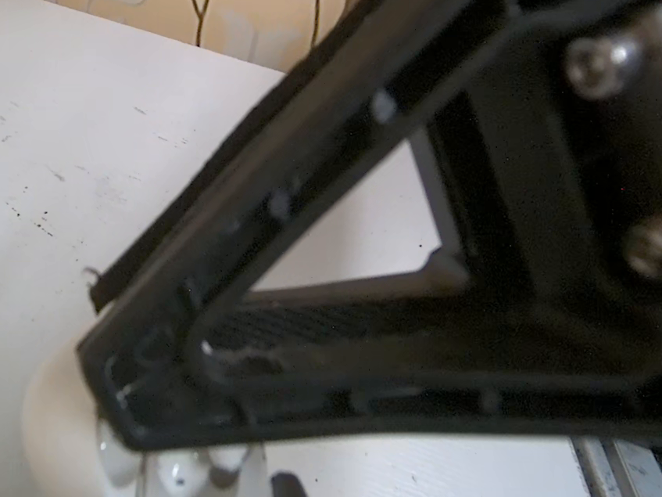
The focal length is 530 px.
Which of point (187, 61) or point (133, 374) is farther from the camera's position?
point (187, 61)

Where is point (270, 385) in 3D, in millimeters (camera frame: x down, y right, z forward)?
(16, -8, 66)

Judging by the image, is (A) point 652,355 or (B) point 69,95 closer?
(A) point 652,355

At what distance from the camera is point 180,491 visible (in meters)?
0.075

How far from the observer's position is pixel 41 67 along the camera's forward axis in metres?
0.424

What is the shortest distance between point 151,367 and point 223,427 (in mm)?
12

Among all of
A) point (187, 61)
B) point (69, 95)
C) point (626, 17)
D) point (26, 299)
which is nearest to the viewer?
point (626, 17)

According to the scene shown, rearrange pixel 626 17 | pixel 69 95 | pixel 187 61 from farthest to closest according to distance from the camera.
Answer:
1. pixel 187 61
2. pixel 69 95
3. pixel 626 17

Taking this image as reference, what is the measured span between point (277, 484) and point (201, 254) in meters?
0.047

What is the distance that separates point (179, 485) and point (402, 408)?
0.034m

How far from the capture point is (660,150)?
62 mm

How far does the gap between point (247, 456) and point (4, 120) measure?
38.0 centimetres

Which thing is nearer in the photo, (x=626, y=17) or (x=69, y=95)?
(x=626, y=17)

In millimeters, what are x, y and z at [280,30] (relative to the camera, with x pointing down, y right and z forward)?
(-247, -63, 623)

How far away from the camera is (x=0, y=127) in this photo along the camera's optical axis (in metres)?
0.346

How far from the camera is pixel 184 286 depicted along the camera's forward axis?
0.061 meters

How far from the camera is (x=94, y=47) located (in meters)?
0.486

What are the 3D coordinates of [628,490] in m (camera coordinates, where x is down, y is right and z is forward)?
(0.113, 0.143, 0.318)

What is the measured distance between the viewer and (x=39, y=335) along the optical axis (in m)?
0.244

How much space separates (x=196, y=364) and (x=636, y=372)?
0.049m

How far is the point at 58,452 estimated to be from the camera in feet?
0.231

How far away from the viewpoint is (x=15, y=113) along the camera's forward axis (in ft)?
1.194

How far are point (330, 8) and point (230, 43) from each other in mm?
126
